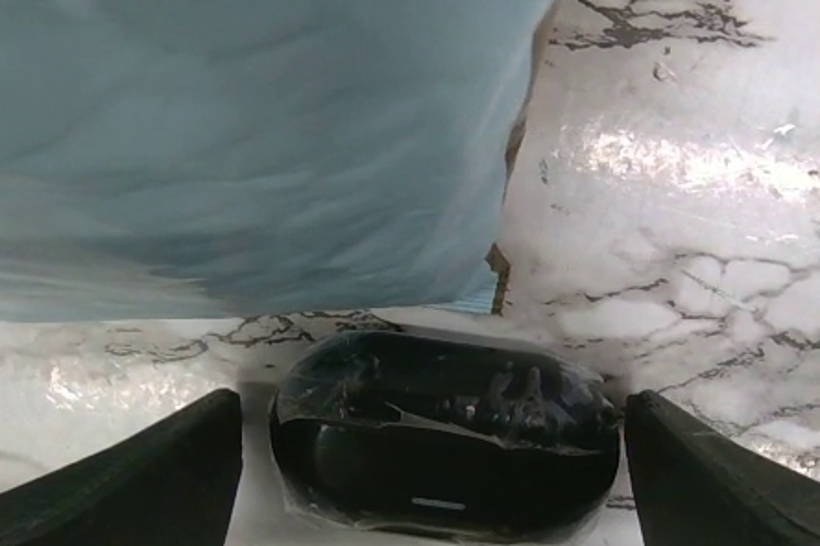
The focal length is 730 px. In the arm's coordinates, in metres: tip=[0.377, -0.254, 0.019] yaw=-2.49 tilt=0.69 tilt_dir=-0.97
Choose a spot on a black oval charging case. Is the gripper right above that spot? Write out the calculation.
Black oval charging case: at (462, 441)
Going straight down, the gripper lands at: (433, 407)
Gap right in the image ≈ 0.005 m
Gap up in the image ≈ 0.000 m
Image right, in the arm's axes = (cos(yaw), sin(yaw)) = (cos(-2.49), sin(-2.49)) = (-0.795, -0.606)
Image up, in the arm's axes = (-sin(yaw), cos(yaw)) = (0.606, -0.795)
Move = gap right · image right + gap up · image up = 0.005 · (-0.795, -0.606) + 0.000 · (0.606, -0.795) = (-0.004, -0.003) m
Goal = tip + move = (0.377, -0.254) + (-0.004, -0.003) = (0.373, -0.257) m
Distance to move = √((-0.004)² + (-0.003)²) = 0.005 m
Lined up (within 0.02 m)? 0.005 < 0.02, so yes
